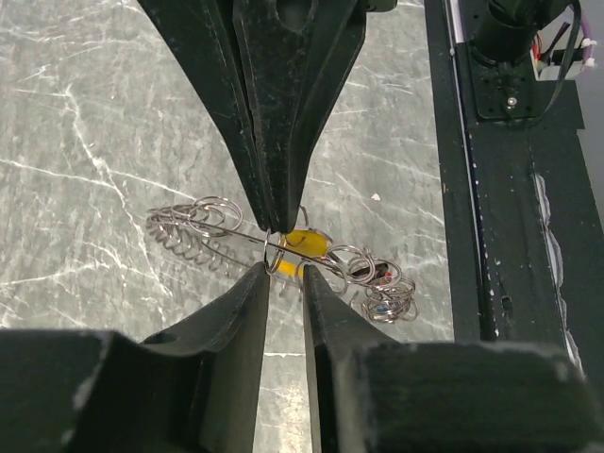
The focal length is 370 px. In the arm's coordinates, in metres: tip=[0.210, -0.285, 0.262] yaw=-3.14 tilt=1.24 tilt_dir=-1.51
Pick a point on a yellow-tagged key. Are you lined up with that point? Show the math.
Yellow-tagged key: pixel (307, 243)
Spot straight below the gripper: (333, 328)
Error right in the picture: about 0.006 m (measured in the arm's xy plane; from this camera angle, the point appears left of the landing spot)
Error up in the picture: about 0.016 m
Picture right, in the arm's axes = (cos(yaw), sin(yaw)) = (cos(-3.14), sin(-3.14)) = (-1.000, -0.002)
Picture up, in the arm's axes = (-sin(yaw), cos(yaw)) = (0.002, -1.000)
Move = error right * picture right + error up * picture up = 0.006 * (-1.000, -0.002) + 0.016 * (0.002, -1.000) = (-0.006, -0.016) m
Goal = tip + move = (0.210, -0.285) + (-0.006, -0.016) = (0.204, -0.301) m
Distance to move = sqrt((-0.006)^2 + (-0.016)^2) = 0.017 m
Lined up (within 0.02 m)? 0.017 < 0.02, so yes
